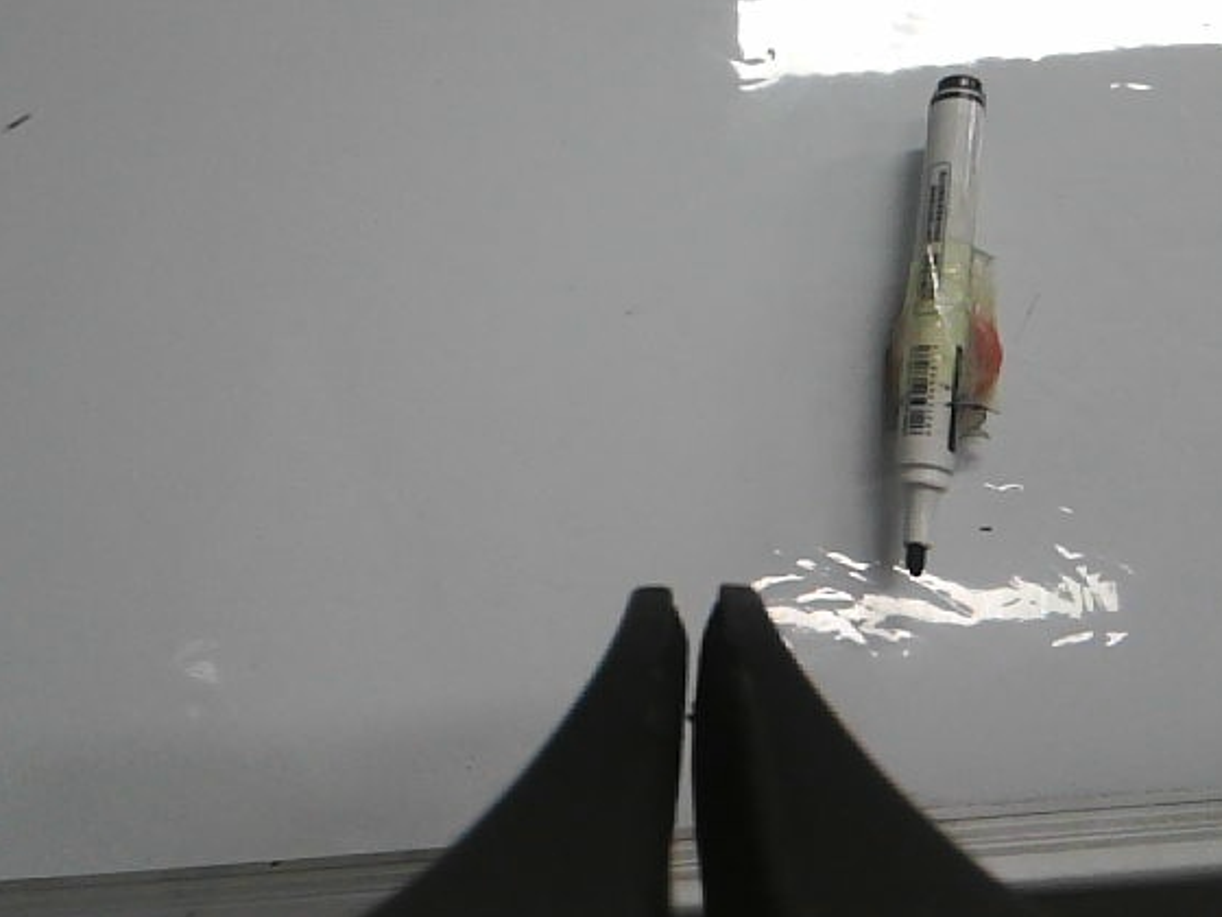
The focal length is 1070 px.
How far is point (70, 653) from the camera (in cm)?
27.2
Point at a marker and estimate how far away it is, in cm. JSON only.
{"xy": [932, 330], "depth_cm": 27.2}
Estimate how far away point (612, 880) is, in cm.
6.4
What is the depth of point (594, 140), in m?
0.315
